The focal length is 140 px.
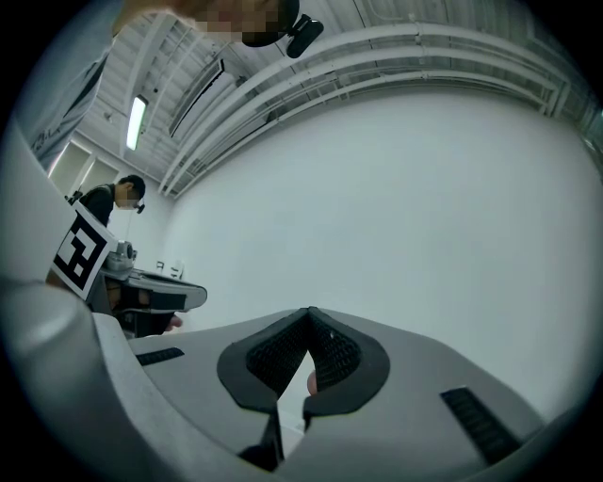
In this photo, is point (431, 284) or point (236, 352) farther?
point (431, 284)

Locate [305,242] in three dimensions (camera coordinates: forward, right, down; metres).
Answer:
(0.523, 0.006, 0.008)

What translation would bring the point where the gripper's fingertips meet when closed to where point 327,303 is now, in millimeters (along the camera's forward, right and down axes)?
(317, 80, 146)

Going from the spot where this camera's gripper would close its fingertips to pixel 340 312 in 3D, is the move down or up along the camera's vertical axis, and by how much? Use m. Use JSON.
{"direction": "down", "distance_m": 0.163}

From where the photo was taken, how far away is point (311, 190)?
572 mm

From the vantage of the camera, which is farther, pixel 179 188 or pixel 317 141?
pixel 179 188

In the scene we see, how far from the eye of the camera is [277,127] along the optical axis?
35.95 inches

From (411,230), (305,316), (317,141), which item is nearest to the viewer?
(305,316)

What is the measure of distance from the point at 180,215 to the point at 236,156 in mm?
1265

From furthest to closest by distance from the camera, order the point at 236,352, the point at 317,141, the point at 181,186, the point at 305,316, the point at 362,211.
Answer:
the point at 181,186 > the point at 317,141 > the point at 362,211 > the point at 305,316 > the point at 236,352

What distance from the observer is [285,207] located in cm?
62.4

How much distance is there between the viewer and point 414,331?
0.279m

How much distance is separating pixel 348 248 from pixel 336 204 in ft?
0.541

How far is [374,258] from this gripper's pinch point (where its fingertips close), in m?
0.353

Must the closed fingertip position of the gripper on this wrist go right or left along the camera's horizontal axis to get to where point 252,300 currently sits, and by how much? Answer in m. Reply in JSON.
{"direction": "left", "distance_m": 0.223}

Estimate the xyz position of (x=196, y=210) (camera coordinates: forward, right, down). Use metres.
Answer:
(1.272, -1.126, -0.313)

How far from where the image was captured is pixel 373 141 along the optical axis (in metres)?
0.482

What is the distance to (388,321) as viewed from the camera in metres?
0.323

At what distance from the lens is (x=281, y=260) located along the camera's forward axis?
1.833 feet

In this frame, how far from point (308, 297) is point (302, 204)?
1.180 feet

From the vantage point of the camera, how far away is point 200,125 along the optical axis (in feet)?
3.498

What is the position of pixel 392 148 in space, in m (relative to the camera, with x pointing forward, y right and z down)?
(0.435, 0.334, -0.349)

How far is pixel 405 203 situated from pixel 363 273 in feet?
0.821

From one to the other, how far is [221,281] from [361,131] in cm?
105.2

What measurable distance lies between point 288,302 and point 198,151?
6.945 ft

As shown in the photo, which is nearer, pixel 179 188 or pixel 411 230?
pixel 411 230

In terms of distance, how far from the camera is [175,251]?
1.351 metres
